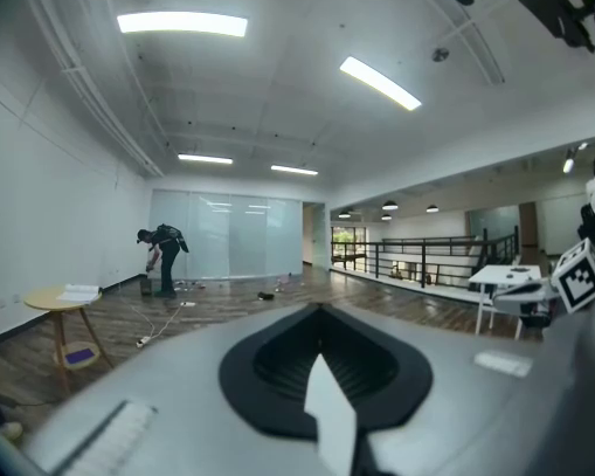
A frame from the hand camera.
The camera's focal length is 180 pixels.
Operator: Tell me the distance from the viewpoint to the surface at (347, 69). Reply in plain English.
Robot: I'd say 1.17 m.
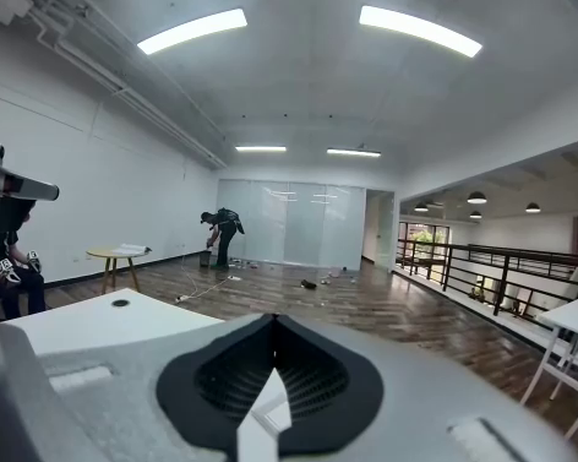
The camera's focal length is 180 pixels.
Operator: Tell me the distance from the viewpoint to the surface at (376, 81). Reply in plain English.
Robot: I'd say 2.35 m.
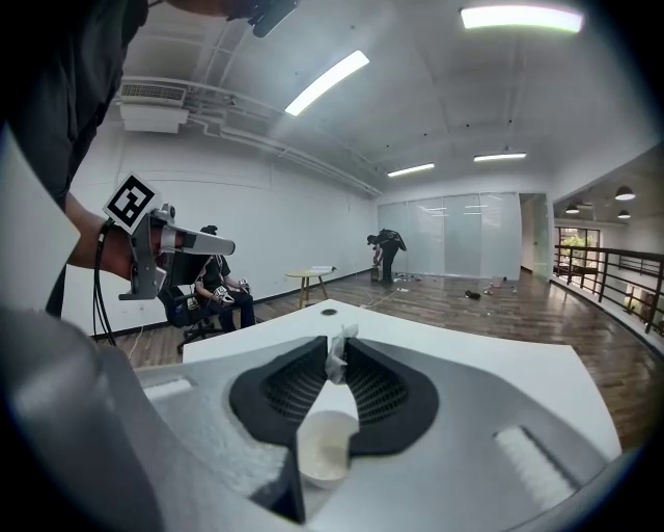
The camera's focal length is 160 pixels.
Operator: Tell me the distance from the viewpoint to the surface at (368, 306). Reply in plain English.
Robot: I'd say 2.32 m.
